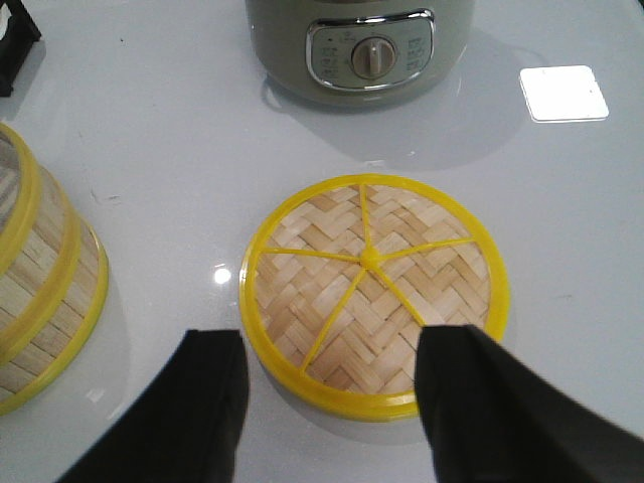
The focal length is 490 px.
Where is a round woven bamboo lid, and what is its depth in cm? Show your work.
Location: (365, 259)
Edges: (273, 376), (462, 207)
Size in pixels = √((462 − 273)² + (376 − 207)²) = 254 px
Physical size ≈ 21.9 cm
Depth = focal length × physical size / size in pixels = 490 × 21.9 / 254 = 42.2 cm
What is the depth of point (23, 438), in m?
0.376
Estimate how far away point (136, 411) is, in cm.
7.8
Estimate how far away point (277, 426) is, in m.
0.368
